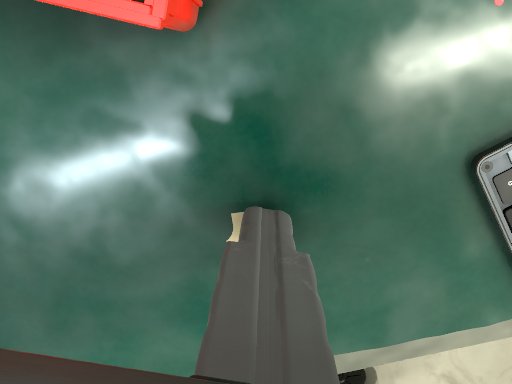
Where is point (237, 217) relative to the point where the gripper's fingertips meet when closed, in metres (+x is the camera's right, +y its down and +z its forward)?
(-0.013, -0.007, 0.005)

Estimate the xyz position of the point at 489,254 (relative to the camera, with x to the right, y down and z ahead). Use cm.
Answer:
(11.4, 3.1, 21.6)

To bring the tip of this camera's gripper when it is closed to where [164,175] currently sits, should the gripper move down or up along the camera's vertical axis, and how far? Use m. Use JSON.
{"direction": "up", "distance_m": 0.027}

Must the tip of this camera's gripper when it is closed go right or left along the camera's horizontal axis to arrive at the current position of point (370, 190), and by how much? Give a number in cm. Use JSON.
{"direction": "right", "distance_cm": 5.0}

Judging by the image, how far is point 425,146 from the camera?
0.20 m

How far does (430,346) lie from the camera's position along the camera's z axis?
231 mm

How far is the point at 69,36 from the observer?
0.19 m

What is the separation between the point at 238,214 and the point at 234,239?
1.3 centimetres

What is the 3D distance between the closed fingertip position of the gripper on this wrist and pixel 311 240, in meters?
0.03

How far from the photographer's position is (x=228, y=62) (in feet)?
0.63

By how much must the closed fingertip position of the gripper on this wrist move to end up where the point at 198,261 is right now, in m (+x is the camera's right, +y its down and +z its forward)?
(-0.032, 0.016, 0.012)

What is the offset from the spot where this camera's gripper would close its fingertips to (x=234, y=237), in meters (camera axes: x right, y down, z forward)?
(-0.014, 0.003, 0.008)

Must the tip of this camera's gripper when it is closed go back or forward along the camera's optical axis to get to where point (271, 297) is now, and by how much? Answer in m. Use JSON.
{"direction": "back", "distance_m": 0.080}

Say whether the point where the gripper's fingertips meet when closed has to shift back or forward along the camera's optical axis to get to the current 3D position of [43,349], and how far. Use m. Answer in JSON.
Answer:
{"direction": "forward", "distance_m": 0.028}

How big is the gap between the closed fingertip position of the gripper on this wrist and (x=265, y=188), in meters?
0.02

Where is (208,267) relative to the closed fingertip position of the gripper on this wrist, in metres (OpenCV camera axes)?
(-0.028, 0.019, 0.013)

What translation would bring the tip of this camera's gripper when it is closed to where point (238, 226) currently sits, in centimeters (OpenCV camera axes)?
(-1.2, -0.2, 0.6)

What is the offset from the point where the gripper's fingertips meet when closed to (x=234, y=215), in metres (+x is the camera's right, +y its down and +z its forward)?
(-0.014, -0.008, 0.004)
